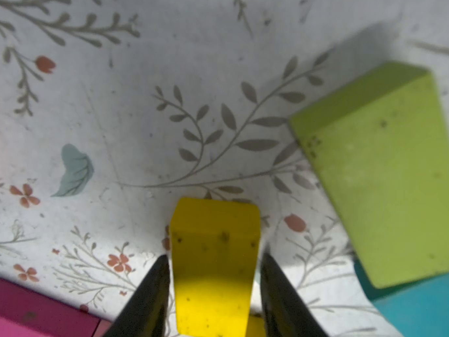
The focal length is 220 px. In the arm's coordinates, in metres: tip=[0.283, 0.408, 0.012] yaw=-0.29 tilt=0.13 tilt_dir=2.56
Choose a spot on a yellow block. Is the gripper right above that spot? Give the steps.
Yellow block: at (213, 265)
Spot straight below the gripper: (218, 266)
Offset right in the image ≈ 0.000 m
Offset up in the image ≈ 0.018 m
Image right, in the arm's axes = (cos(yaw), sin(yaw)) = (cos(-0.29), sin(-0.29)) = (0.958, -0.286)
Image up, in the arm's axes = (-sin(yaw), cos(yaw)) = (0.286, 0.958)
Move = offset right × image right + offset up × image up = 0.000 × (0.958, -0.286) + 0.018 × (0.286, 0.958) = (0.005, 0.017) m
New position = tip + move = (0.283, 0.408) + (0.005, 0.017) = (0.288, 0.425) m
Distance to move = √(0.005² + 0.017²) = 0.018 m
Lined up (within 0.02 m)? 0.018 < 0.02, so yes
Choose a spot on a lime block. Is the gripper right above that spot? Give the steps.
Lime block: at (386, 174)
Spot straight below the gripper: (218, 266)
Offset right in the image ≈ 0.044 m
Offset up in the image ≈ 0.056 m
Image right, in the arm's axes = (cos(yaw), sin(yaw)) = (cos(-0.29), sin(-0.29)) = (0.958, -0.286)
Image up, in the arm's axes = (-sin(yaw), cos(yaw)) = (0.286, 0.958)
Move = offset right × image right + offset up × image up = 0.044 × (0.958, -0.286) + 0.056 × (0.286, 0.958) = (0.058, 0.041) m
New position = tip + move = (0.283, 0.408) + (0.058, 0.041) = (0.341, 0.449) m
Distance to move = √(0.058² + 0.041²) = 0.071 m
Lined up (within 0.02 m)? 0.071 ≥ 0.02, so no
